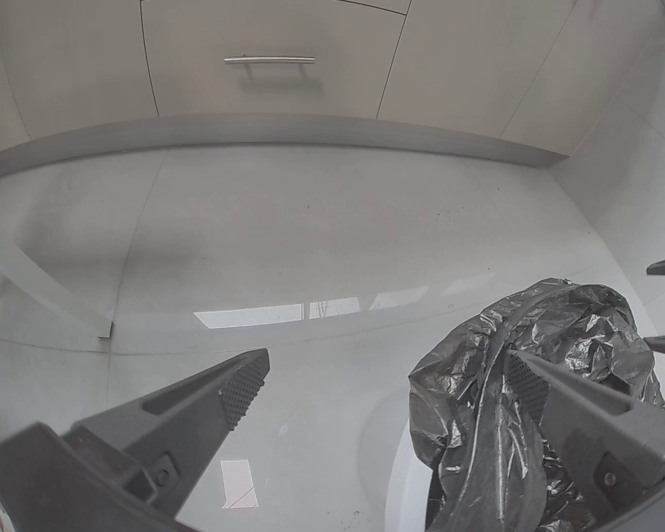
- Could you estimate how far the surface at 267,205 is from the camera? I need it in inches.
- 18 inches
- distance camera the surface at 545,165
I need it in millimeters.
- 732 millimeters
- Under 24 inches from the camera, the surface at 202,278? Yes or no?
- Yes
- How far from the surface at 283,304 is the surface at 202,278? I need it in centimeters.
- 13 centimeters
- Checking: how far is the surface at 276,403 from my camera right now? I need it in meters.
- 0.31 meters
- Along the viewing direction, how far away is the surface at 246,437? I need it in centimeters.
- 29 centimeters
